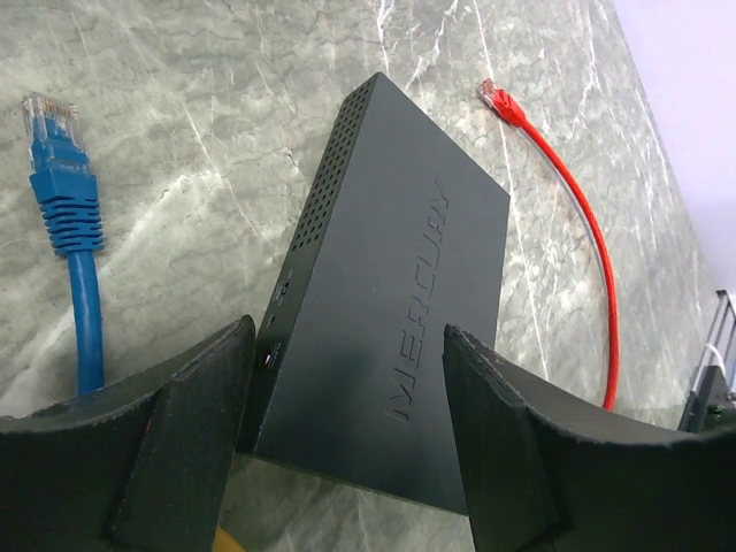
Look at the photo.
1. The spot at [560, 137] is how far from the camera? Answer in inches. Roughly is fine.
14
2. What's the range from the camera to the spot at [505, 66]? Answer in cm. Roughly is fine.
33
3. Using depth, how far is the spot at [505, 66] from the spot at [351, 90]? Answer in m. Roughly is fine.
0.17
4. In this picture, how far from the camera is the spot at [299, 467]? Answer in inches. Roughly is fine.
5
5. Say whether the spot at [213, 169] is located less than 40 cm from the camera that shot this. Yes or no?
Yes
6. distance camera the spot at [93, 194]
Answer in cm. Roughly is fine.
13
